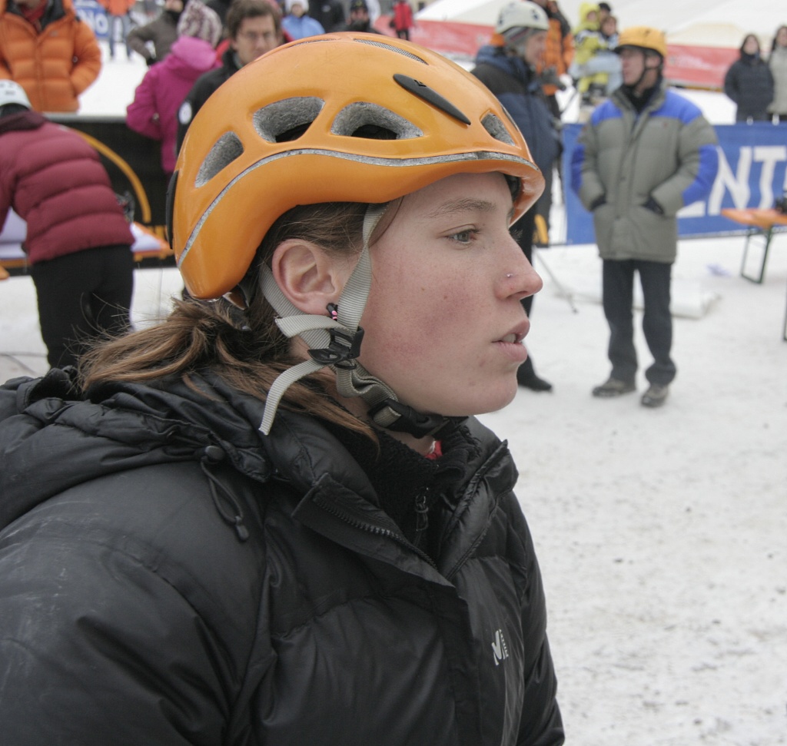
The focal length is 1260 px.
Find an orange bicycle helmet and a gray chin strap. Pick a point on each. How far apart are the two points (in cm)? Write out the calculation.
Orange bicycle helmet: at (329, 146), depth ≈ 92.4 cm
Gray chin strap: at (340, 346), depth ≈ 92.8 cm
Difference across the image ≈ 14.7 cm
Depth difference = 92.8 − 92.4 = 0.4 cm
Straight-line distance = √(difference across the image² + depth difference²) = √(14.7² + 0.4²) = 14.7 cm
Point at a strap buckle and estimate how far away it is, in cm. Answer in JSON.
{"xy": [340, 349], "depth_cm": 92.8}
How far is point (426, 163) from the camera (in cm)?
91.6
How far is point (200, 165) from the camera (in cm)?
96.7
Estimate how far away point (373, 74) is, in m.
0.94
